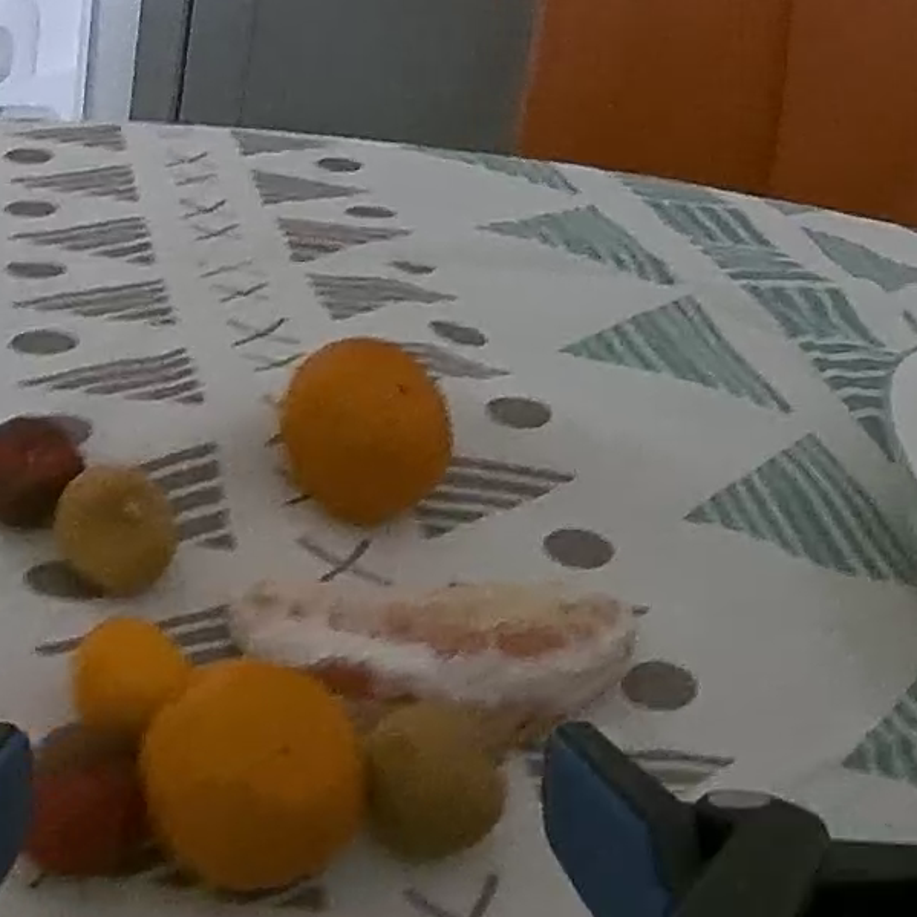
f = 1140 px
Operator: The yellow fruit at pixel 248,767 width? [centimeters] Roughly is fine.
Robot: Around 4 cm.
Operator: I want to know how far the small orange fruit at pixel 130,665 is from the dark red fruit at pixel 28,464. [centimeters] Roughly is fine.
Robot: Around 7 cm.
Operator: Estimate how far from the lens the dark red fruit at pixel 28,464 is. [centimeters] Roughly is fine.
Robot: Around 25 cm.
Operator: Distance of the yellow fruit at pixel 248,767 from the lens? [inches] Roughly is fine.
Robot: Around 7 in.
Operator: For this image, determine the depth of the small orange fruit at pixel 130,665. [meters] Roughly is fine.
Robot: Around 0.20 m.
